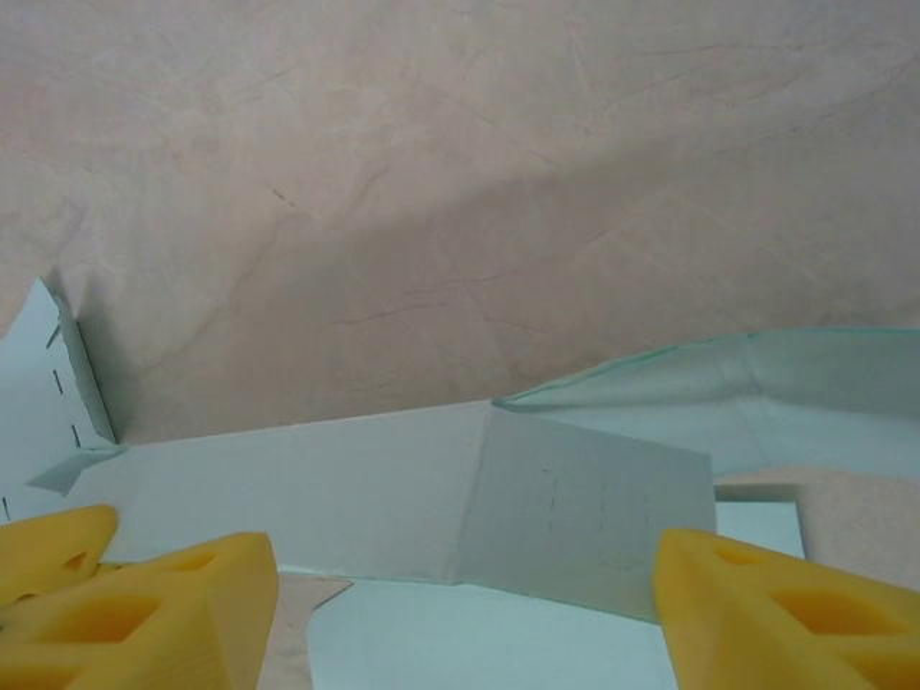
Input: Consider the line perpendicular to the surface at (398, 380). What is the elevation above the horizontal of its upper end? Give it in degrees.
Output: 90
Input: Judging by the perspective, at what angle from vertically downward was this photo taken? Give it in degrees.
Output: 31
